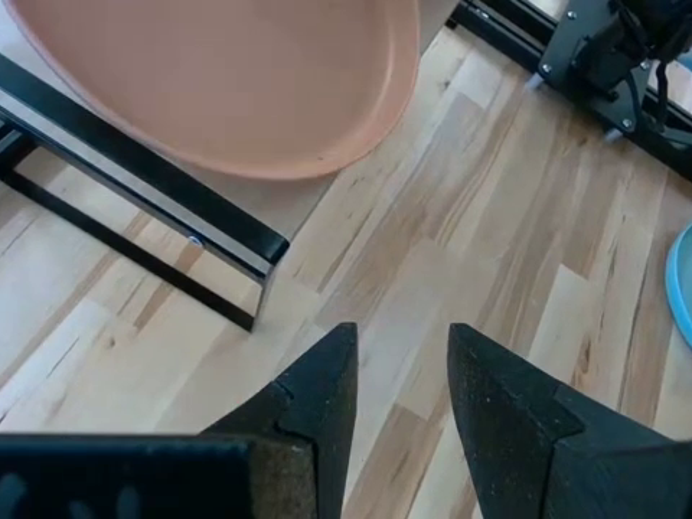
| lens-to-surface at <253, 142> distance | 217 millimeters |
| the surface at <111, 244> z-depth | 334 millimeters |
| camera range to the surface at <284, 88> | 236 millimeters |
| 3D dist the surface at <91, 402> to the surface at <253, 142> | 203 millimeters |
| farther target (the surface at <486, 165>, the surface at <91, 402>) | the surface at <486, 165> |
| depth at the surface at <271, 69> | 234 millimeters |
